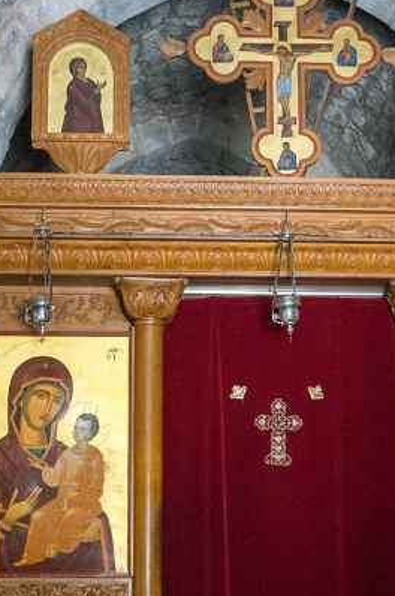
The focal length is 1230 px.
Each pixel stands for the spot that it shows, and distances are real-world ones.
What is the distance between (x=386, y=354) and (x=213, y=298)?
734 mm

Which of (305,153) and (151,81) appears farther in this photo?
(151,81)

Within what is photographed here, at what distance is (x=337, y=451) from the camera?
4876mm

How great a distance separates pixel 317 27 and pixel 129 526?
6.94 feet

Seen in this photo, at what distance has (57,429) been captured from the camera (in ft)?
15.8

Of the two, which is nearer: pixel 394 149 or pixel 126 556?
pixel 126 556

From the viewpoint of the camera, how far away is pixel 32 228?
187 inches

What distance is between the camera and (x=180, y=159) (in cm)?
757

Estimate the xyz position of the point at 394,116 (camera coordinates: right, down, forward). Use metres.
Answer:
(1.02, -0.94, 6.43)

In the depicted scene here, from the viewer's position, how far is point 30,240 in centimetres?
476

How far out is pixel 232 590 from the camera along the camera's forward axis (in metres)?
4.80

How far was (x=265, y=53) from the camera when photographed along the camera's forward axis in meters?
5.03

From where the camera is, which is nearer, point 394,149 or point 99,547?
point 99,547

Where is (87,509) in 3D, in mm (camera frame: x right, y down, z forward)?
(-428, 820, 4749)

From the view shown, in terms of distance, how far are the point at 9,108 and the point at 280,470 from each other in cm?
192

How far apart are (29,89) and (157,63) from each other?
139 cm

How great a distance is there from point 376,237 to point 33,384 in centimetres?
145

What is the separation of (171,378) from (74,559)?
81cm

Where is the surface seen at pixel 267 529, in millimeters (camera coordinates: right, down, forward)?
(275, 918, 4835)

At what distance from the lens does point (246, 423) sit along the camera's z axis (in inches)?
192

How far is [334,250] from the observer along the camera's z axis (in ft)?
15.7
